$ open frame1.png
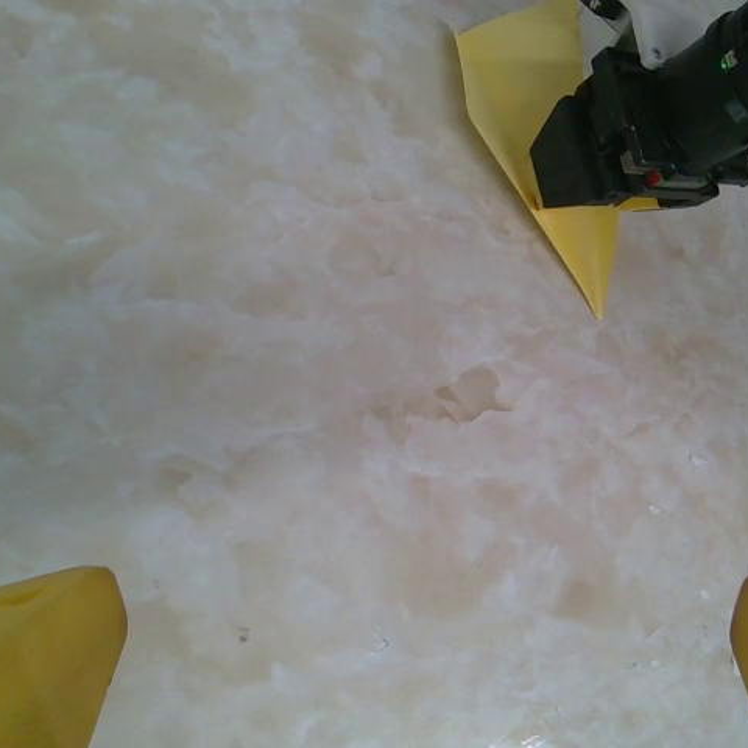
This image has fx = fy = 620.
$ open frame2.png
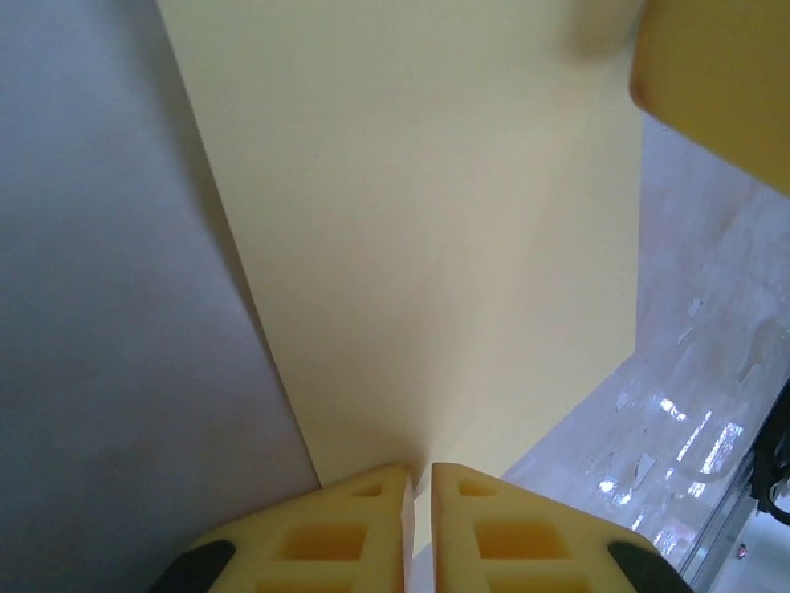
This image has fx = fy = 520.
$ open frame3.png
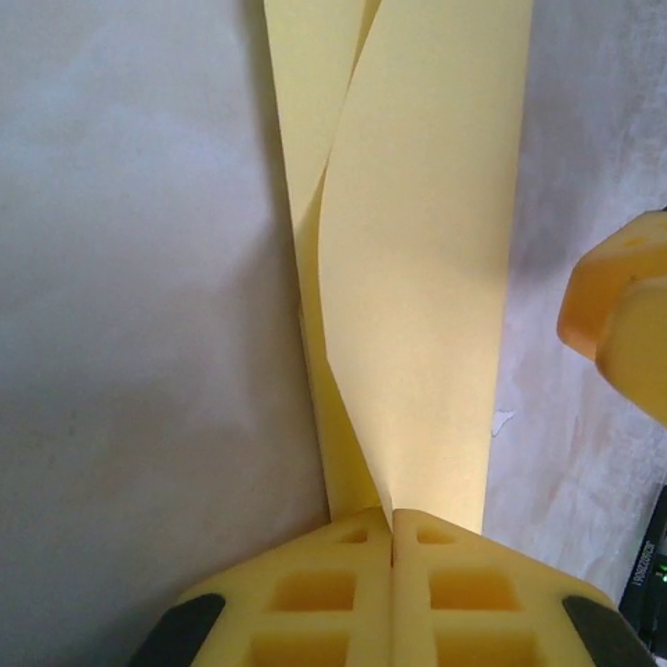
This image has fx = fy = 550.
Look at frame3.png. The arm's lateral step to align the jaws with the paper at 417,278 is 0.005 metres right.
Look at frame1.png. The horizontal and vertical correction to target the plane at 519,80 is 0.058 metres right and 0.073 metres up.
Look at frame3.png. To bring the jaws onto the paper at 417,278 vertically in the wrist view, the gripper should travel 0.037 metres up.
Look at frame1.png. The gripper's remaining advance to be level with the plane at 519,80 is 0.360 metres.
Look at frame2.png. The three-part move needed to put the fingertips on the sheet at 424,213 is 0.001 metres right, 0.048 metres up and 0.010 metres forward.
